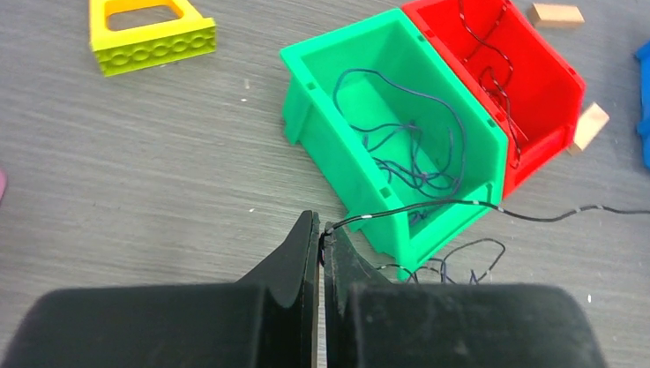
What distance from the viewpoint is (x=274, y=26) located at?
37.7 centimetres

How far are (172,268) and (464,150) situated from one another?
9.61 inches

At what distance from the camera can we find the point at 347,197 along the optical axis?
1.005 feet

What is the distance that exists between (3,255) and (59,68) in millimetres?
152

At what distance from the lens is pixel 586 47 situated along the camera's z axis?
19.38 inches

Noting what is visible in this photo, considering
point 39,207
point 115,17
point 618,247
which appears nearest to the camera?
point 39,207

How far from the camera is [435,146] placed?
0.343 metres

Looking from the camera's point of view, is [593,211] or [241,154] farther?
[593,211]

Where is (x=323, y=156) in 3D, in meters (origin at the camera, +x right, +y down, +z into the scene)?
(-0.001, -0.022, 0.309)

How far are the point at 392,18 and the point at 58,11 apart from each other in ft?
0.935

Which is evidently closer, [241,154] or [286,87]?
[241,154]

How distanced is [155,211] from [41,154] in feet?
0.302

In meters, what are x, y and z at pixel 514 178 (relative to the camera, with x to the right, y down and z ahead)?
(0.162, -0.005, 0.321)

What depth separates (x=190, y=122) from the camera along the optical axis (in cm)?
31.6

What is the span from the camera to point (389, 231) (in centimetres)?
26.8

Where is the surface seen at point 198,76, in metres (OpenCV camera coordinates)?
(-0.110, -0.094, 0.335)

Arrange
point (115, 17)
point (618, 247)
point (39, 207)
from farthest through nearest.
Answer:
point (618, 247) → point (115, 17) → point (39, 207)

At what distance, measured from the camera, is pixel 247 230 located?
29.3 cm

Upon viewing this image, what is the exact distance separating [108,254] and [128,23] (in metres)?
0.206

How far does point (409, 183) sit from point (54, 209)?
27.5 cm

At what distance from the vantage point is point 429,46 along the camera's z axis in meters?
0.306

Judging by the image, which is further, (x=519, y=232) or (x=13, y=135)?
(x=519, y=232)

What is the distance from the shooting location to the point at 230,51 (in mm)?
354
